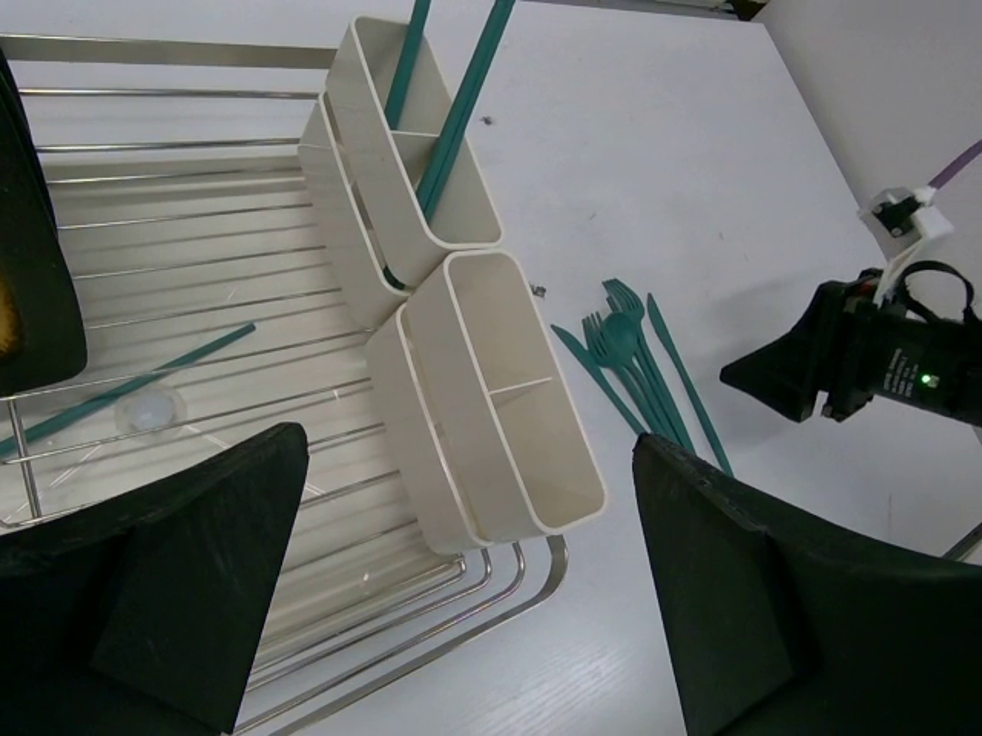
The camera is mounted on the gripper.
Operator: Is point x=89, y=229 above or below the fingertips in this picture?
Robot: In the picture, point x=89, y=229 is above the fingertips.
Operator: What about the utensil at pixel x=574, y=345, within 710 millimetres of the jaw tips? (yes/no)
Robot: Yes.
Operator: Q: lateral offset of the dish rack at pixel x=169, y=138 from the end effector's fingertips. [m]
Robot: I'd say 0.22 metres left.
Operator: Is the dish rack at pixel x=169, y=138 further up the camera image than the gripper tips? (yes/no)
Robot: Yes.
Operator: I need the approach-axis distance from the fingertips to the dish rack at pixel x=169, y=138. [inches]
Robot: 12 inches in the pointing direction.
